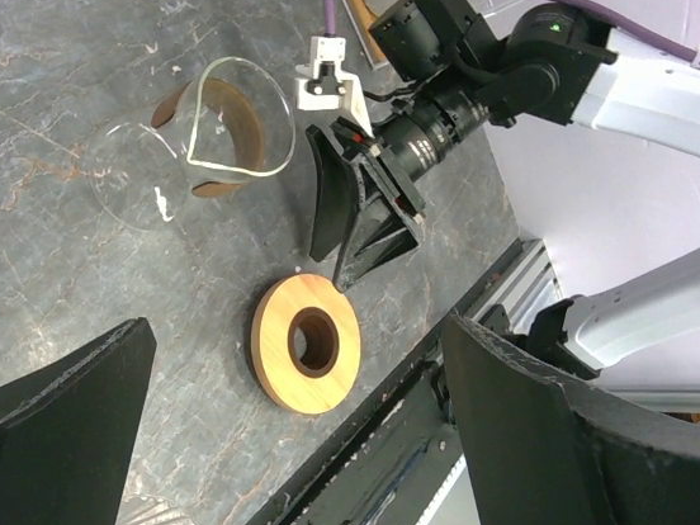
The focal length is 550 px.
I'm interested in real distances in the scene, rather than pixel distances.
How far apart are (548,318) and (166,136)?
46.6cm

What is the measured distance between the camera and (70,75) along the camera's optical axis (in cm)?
37.3

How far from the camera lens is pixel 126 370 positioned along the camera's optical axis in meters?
0.12

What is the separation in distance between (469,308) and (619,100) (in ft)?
1.28

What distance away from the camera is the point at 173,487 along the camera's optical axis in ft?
1.26

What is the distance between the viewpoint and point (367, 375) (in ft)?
1.83

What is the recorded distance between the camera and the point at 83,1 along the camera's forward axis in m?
0.39

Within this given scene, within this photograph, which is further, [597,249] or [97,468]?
[597,249]

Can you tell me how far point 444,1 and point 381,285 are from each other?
0.973 feet

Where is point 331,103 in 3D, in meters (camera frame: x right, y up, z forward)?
(-0.014, 0.116, 0.400)

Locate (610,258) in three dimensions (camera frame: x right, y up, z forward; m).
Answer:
(0.403, 0.007, 0.887)

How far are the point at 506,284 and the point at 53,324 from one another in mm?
633

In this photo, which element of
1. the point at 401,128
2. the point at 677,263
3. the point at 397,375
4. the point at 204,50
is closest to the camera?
the point at 401,128

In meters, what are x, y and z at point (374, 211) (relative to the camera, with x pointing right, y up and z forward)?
(0.018, 0.040, 0.433)

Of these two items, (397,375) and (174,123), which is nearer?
(174,123)

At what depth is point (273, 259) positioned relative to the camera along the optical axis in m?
0.49

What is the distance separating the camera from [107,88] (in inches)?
15.46

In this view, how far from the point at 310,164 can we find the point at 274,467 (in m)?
0.28

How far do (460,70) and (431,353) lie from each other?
348 mm

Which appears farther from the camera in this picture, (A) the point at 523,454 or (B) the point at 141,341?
(B) the point at 141,341

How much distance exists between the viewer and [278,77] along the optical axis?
20.86 inches

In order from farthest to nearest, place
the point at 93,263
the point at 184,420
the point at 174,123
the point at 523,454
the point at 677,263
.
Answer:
1. the point at 677,263
2. the point at 184,420
3. the point at 93,263
4. the point at 174,123
5. the point at 523,454

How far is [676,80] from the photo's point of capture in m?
0.37
